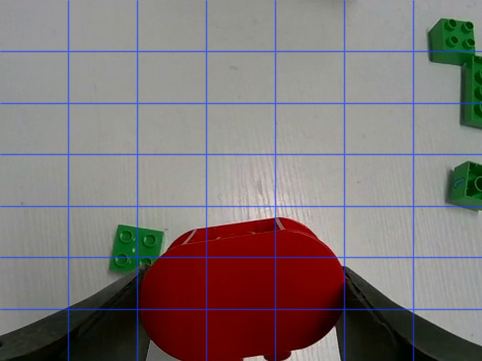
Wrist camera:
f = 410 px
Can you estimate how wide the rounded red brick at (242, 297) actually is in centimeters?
Roughly 4.4 cm
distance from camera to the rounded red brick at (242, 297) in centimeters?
Roughly 12.2 cm
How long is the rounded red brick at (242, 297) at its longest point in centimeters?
Roughly 6.4 cm
